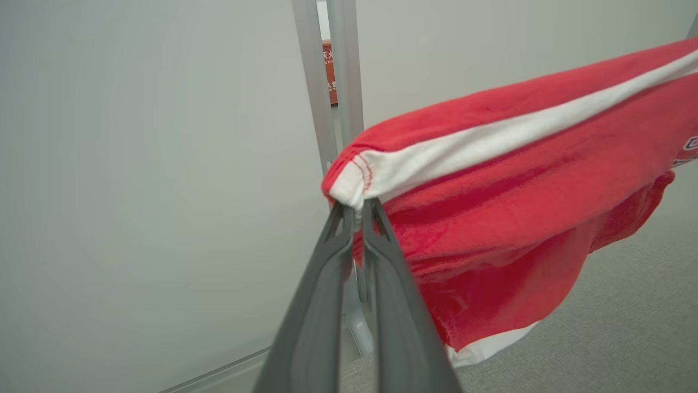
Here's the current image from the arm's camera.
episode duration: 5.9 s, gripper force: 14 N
1. What is the Euclidean distance between pixel (86, 24) and pixel (630, 268), in inches? Tell me briefly.
Just about 31.9 inches.
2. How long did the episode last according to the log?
5.9 s
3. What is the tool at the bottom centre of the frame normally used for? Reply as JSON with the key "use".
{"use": "gripping and holding objects"}
4. How far does the camera sit from the pale metal post at (315, 82), in inches? Tell me briefly.
14.9 inches.
5. I'm wondering how far the plain light wall at (136, 164) is from the pale metal post at (315, 82). In inches, please. Tell me briefly.
Around 10.6 inches.
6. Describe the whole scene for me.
A dark two-fingered gripper is pinching the edge of a red cloth item with white trim, which stretches off to the right and hangs down in folds. Behind it are plain pale panels with metal posts between them, and a grey floor. A bit of an orange-red sign with white characters shows through the gap between the posts.
7. 7 inches: is the plain light wall at (136, 164) farther than that from the camera?
yes
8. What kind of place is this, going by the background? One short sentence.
It's an indoor space with plain pale wall panels and a grey floor.
